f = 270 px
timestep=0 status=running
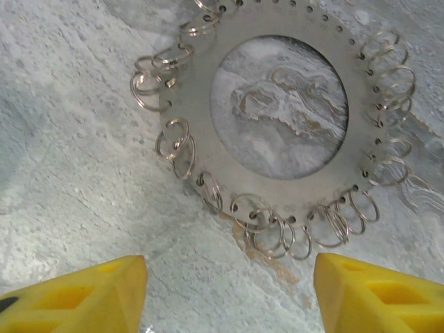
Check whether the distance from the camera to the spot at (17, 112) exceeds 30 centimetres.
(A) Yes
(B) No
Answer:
(B) No
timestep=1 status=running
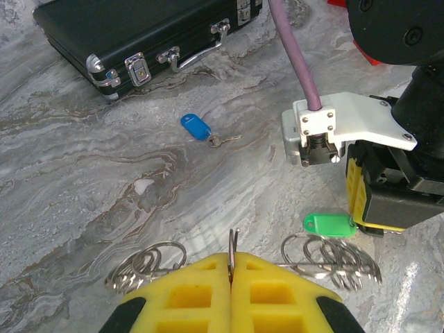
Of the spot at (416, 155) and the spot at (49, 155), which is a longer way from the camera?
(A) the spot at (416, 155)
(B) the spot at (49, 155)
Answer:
(B) the spot at (49, 155)
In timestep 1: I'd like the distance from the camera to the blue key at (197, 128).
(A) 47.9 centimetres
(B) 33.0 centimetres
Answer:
(B) 33.0 centimetres
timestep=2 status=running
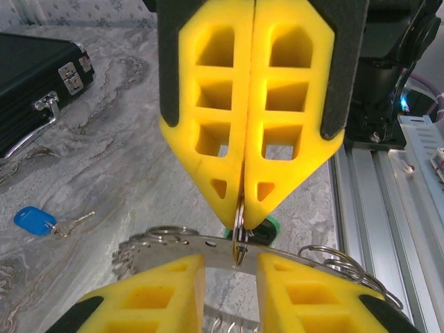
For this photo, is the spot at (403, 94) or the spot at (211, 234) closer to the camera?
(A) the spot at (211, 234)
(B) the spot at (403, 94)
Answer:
(A) the spot at (211, 234)
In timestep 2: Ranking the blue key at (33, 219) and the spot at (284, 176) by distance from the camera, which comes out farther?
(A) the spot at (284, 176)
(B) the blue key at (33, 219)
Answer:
(B) the blue key at (33, 219)
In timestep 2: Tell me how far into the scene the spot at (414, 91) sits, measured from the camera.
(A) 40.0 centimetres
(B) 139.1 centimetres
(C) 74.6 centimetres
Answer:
(A) 40.0 centimetres
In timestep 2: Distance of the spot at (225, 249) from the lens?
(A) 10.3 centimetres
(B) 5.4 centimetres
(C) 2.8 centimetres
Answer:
(A) 10.3 centimetres
